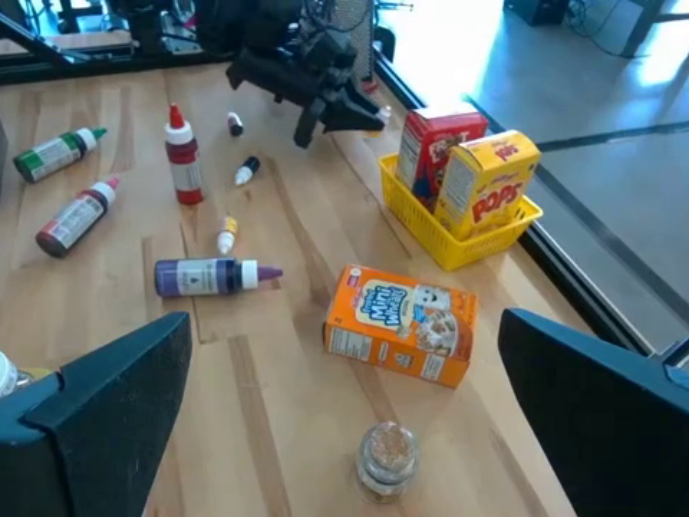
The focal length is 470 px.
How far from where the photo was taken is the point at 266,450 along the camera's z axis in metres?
0.36

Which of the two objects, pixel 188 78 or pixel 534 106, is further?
pixel 534 106

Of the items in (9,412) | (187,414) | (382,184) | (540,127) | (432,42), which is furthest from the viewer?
(432,42)

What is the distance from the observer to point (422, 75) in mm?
2665

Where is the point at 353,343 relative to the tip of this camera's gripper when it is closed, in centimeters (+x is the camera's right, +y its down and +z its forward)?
(0.4, 5.5, 29.1)

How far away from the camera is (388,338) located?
1.261 ft

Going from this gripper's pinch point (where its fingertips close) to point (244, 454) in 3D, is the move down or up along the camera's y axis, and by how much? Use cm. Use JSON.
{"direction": "down", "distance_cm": 13.2}

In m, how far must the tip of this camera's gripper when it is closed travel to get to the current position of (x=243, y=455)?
0.29

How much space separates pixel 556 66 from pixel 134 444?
3.27m

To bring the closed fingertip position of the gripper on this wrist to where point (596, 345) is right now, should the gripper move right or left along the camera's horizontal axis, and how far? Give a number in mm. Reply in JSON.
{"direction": "right", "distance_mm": 42}

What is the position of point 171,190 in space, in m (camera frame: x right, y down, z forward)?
(-0.212, -0.083, 0.556)

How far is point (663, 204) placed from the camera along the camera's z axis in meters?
2.01

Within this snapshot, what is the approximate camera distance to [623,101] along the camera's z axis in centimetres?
259.7

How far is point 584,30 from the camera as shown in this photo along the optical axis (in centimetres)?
313.0

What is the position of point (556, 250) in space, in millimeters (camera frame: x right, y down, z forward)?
(223, -8, 507)

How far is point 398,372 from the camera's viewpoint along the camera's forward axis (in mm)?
411

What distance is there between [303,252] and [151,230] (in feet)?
0.56

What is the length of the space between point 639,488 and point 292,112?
68.6 centimetres

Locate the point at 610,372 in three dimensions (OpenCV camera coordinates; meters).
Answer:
(0.042, 0.018, 0.077)

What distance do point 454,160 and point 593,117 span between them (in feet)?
7.95

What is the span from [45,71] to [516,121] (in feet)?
7.16

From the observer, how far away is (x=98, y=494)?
66 mm

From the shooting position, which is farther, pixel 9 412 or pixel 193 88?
pixel 193 88

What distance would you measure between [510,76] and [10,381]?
9.624 feet

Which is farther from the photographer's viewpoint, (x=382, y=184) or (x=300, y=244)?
(x=382, y=184)

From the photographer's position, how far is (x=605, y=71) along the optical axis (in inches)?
112.14

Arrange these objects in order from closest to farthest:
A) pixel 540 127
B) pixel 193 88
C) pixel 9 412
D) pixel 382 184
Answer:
pixel 9 412
pixel 382 184
pixel 193 88
pixel 540 127
